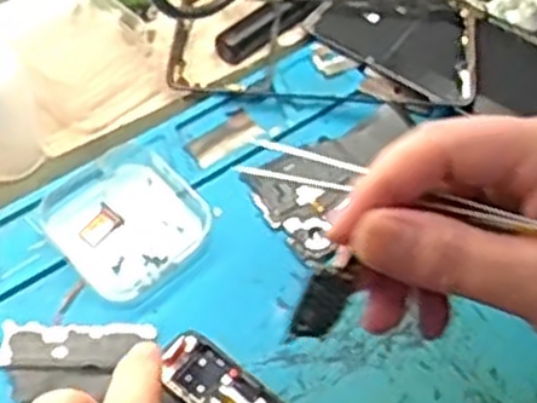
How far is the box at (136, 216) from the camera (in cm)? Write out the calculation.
Edges: (76, 273), (185, 181)
Actual size ≈ 6.4 cm
Size in pixels = √((185 − 76)² + (273 − 181)²) = 143 px
Focal length ≈ 950 px
Depth = focal length × actual size / size in pixels = 950 × 6.4 / 143 = 42.5 cm
